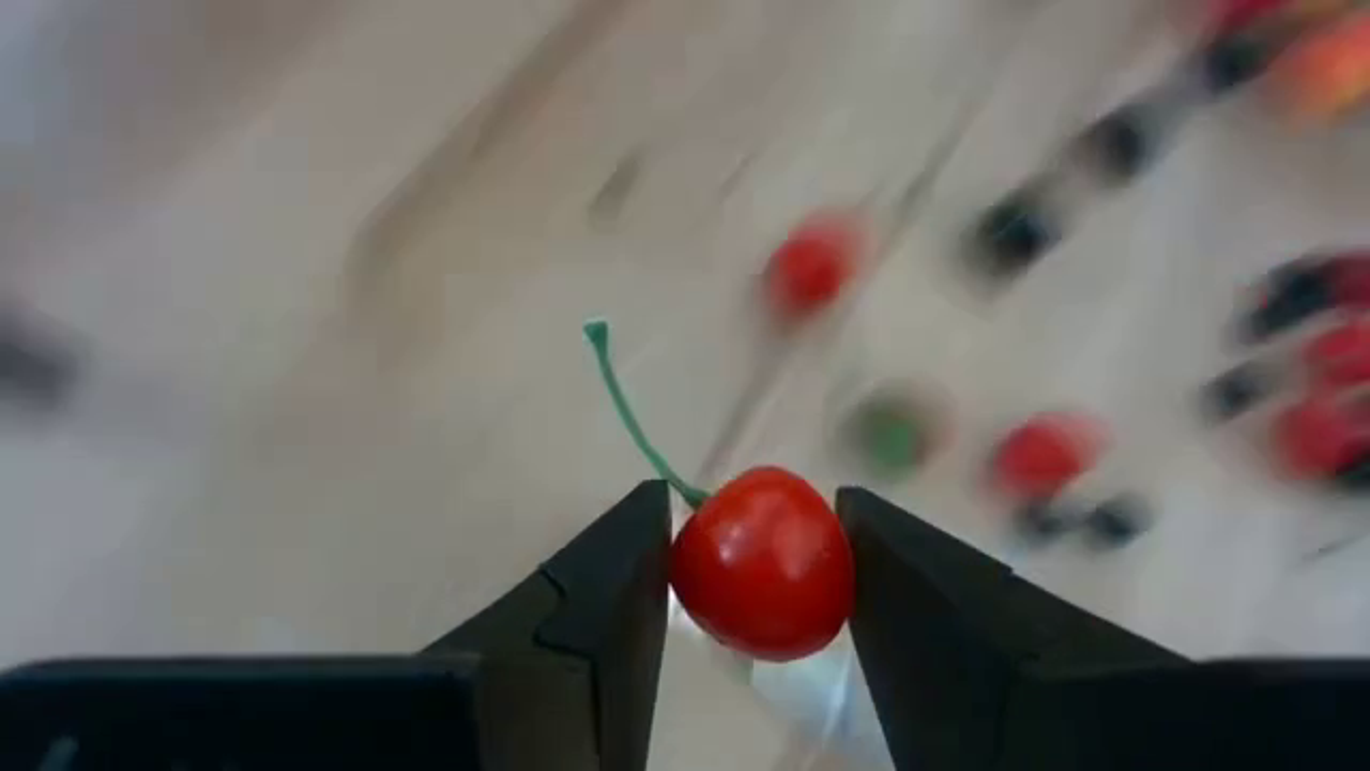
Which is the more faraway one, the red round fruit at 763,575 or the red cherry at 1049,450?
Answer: red cherry
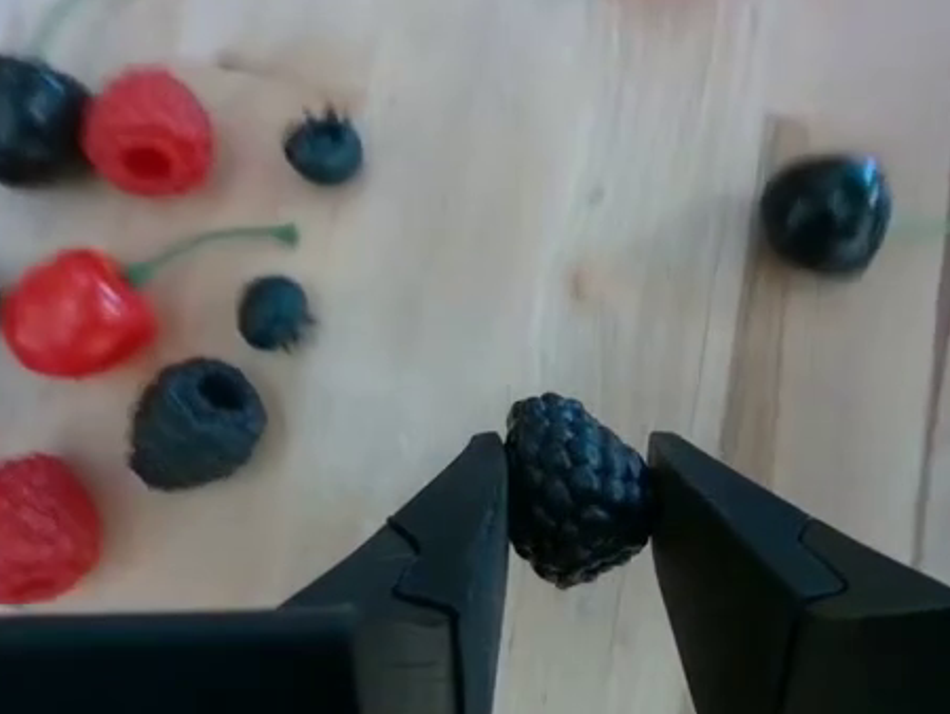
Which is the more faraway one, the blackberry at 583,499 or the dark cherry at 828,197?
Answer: dark cherry
